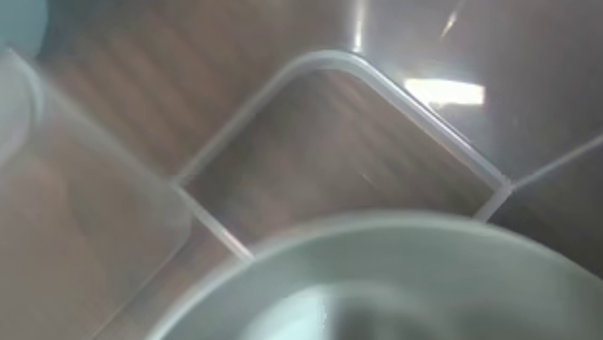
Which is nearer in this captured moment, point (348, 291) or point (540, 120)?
point (348, 291)

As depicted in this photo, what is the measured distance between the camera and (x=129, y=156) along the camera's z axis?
193 millimetres

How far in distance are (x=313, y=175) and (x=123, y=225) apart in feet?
0.20

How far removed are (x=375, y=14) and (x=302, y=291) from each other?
9.6 cm

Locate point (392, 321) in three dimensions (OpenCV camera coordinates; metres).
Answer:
(0.024, 0.040, 0.164)

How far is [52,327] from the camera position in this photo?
177mm

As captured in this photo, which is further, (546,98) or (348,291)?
(546,98)

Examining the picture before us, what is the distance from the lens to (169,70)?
0.662 feet

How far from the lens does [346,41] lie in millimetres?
205

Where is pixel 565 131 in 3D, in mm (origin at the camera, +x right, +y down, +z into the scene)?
(80, -11, 197)

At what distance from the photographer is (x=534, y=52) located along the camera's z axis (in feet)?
0.67

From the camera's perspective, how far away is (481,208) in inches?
7.46

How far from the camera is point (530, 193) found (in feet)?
0.63

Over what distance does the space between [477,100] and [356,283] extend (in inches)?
2.87

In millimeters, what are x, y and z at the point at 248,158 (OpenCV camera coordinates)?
(-17, -3, 193)

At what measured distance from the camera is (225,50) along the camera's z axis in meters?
0.20

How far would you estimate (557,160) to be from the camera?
0.636 ft

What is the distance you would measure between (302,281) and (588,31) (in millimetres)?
123

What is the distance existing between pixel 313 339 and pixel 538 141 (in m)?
0.09

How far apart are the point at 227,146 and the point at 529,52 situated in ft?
0.33
